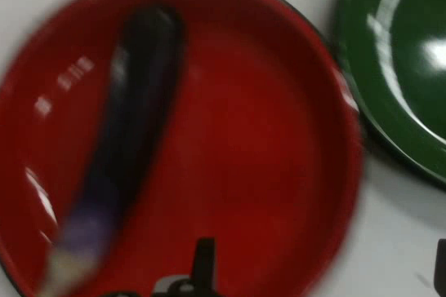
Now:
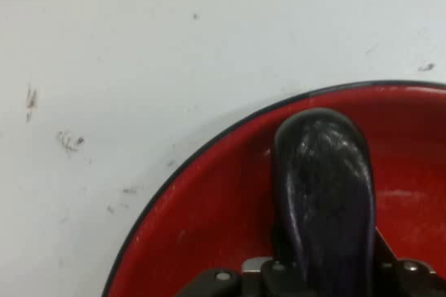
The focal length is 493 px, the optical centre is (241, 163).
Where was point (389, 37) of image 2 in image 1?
out of view
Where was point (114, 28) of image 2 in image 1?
out of view
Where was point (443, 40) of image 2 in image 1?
out of view
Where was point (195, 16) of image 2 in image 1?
out of view
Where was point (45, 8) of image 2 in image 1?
out of view
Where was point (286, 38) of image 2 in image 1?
out of view
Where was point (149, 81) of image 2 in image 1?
out of view
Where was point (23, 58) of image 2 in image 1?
out of view
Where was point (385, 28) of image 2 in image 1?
out of view
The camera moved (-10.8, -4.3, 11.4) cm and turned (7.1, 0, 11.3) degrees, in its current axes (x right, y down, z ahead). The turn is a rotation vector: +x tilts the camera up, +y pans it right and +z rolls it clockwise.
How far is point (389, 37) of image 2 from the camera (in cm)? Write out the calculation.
In image 1: out of view, so can't triangulate
Estimated depth ~ 26.3 cm
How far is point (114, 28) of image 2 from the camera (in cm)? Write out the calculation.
In image 1: out of view, so can't triangulate
Estimated depth ~ 28.8 cm
